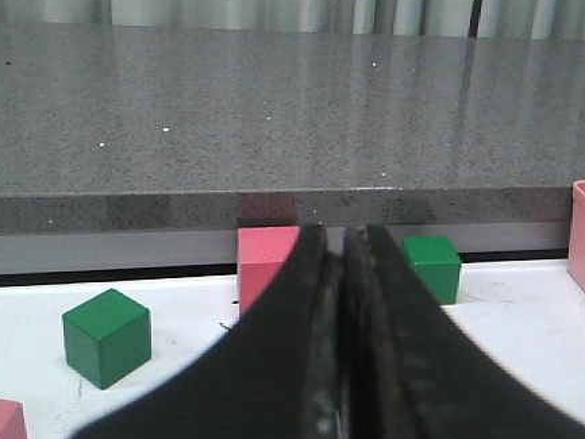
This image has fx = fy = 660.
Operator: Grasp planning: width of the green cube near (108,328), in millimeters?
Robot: 73
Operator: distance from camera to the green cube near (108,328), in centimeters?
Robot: 51.1
